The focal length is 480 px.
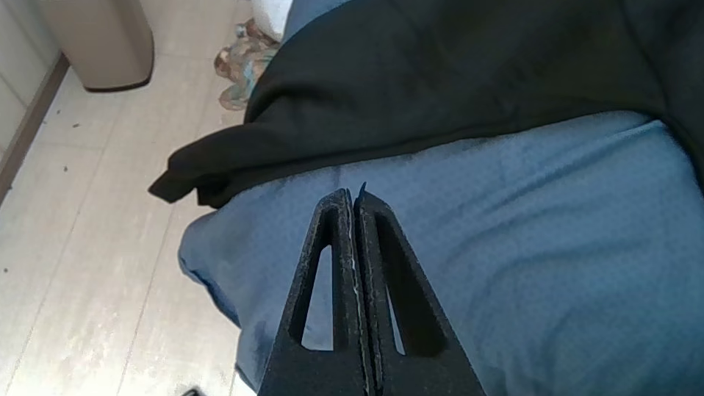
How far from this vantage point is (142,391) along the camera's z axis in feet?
2.941

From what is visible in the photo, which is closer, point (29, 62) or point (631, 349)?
point (631, 349)

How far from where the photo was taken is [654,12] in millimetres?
428

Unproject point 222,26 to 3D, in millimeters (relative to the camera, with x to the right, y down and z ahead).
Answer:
(-341, -448, 1240)

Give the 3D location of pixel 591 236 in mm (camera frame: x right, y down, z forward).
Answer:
(174, 29, 365)

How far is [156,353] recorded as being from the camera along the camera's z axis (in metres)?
0.930

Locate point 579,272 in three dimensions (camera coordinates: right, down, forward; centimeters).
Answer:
(16.8, 5.6, 36.8)

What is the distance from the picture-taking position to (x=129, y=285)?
0.981m

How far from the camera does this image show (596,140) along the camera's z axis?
38.5 cm

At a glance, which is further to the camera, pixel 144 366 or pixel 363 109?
pixel 144 366

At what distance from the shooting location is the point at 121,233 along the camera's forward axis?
1020 mm

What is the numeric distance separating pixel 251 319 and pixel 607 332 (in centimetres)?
29.5

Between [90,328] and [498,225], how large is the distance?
904 millimetres

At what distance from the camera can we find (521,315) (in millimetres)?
382

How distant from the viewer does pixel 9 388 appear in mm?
876

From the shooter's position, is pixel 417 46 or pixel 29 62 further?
pixel 29 62

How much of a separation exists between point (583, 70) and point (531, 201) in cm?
12.0

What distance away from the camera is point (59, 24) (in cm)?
92.2

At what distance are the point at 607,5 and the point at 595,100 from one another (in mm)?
96

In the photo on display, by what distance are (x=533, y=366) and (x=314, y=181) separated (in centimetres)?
23.9

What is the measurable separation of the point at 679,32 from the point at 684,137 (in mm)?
96
